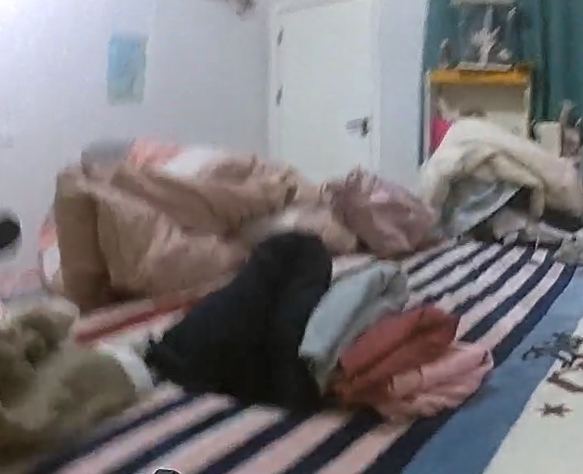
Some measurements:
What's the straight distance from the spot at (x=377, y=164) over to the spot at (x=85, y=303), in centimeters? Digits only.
275
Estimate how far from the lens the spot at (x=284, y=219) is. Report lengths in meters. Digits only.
1.33
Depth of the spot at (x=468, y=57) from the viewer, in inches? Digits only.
111
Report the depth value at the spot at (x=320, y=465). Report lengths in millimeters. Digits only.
414
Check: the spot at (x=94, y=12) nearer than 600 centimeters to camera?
yes
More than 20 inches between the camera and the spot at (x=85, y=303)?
yes
